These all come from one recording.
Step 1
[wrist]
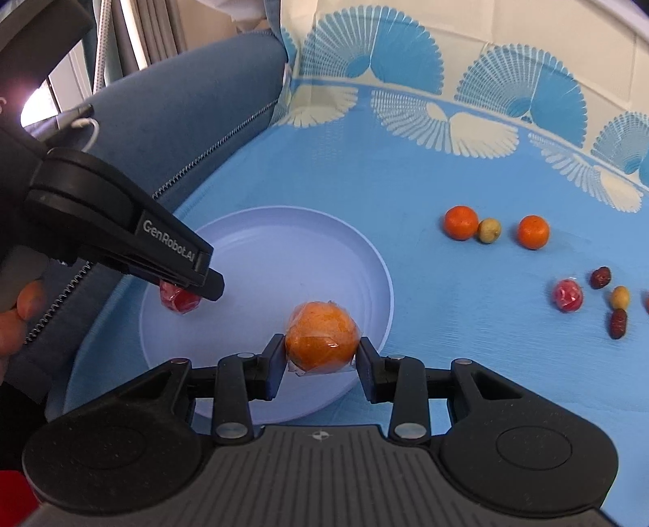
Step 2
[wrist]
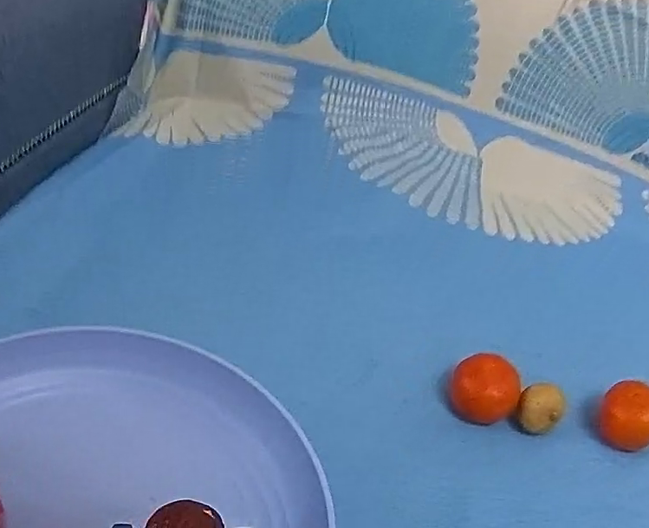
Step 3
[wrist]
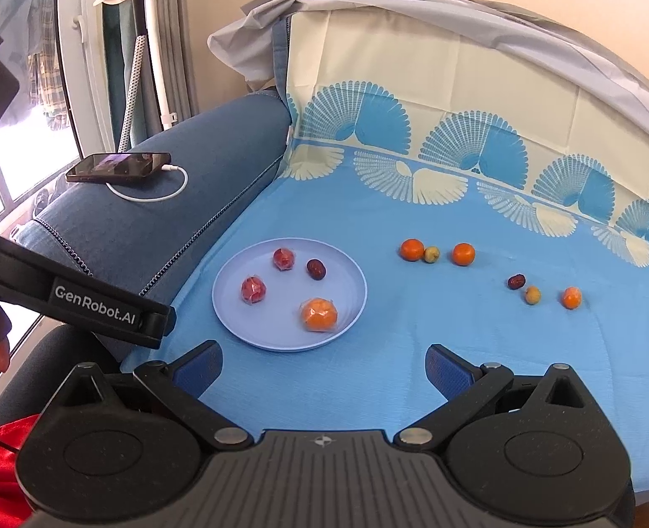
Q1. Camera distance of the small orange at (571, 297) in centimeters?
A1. 39.5

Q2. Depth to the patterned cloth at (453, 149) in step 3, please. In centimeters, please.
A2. 67.0

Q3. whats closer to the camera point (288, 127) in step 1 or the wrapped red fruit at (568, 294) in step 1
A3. wrapped red fruit at (568, 294) in step 1

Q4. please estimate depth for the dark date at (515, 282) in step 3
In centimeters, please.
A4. 43.3

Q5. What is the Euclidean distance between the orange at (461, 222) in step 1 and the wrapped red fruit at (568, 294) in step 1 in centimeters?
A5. 13.3

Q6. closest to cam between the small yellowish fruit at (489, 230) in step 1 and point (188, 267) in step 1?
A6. point (188, 267) in step 1

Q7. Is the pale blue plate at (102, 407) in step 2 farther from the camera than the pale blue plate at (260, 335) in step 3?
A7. No.

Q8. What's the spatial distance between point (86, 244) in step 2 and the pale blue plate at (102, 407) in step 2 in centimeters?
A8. 14.3

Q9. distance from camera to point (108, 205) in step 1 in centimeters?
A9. 6.9

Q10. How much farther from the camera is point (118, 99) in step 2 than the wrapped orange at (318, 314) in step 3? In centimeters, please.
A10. 16.7

